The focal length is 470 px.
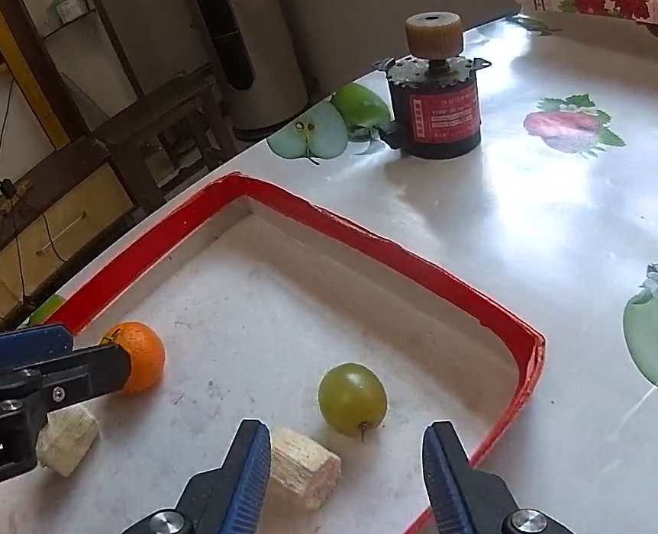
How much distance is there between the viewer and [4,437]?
0.298ft

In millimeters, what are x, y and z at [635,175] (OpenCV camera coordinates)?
(190, -62, 246)

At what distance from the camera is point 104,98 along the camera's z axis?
1.72 meters

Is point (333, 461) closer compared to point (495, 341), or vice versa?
point (333, 461)

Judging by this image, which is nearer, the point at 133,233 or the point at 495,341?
the point at 495,341

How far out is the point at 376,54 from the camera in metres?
1.74

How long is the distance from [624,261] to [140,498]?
25.7cm

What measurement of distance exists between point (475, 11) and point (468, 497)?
61.48 inches

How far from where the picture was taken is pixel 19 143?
1613 mm

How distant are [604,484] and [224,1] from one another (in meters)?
1.85

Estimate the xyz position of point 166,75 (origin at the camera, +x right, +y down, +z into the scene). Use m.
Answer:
(-0.695, -0.834, 1.816)

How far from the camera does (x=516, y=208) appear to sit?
250mm

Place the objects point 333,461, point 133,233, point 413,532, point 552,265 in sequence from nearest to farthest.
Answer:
point 413,532, point 333,461, point 552,265, point 133,233

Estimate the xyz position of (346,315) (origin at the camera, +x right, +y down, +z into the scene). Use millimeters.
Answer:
(8, 23, 218)

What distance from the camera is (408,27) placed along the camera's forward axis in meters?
0.25

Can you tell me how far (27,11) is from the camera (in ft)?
4.33

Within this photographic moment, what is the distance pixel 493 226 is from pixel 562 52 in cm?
27.1

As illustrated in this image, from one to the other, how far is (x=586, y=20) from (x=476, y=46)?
0.415 feet

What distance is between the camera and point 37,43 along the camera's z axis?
140.7 centimetres

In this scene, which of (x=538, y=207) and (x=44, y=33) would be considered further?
(x=44, y=33)

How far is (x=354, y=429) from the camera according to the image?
168 mm

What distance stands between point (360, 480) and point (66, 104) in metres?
1.97

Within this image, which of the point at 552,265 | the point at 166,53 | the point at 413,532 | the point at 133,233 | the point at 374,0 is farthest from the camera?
the point at 166,53
